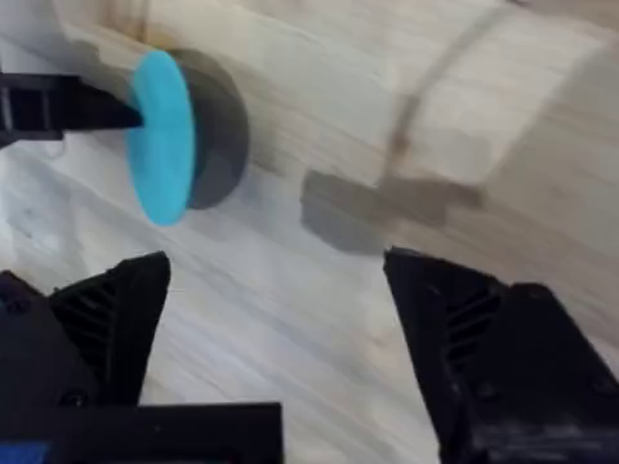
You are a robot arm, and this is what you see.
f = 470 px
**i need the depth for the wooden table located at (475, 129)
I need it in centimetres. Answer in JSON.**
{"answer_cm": 25.3}

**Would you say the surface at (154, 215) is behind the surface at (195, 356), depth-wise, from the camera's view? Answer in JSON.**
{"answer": false}

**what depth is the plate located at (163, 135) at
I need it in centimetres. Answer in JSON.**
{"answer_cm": 30.6}

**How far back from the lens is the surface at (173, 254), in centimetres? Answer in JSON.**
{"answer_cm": 37.5}

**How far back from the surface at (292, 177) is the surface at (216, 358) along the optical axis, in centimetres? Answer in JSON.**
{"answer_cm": 8.6}

